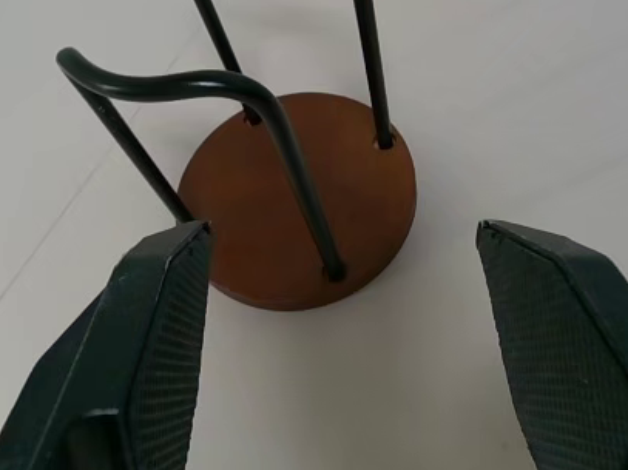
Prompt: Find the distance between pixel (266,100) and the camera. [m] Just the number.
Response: 0.130

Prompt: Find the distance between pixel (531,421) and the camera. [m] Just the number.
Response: 0.086

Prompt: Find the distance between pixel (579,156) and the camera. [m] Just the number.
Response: 0.247

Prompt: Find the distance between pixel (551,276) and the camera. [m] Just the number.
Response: 0.080

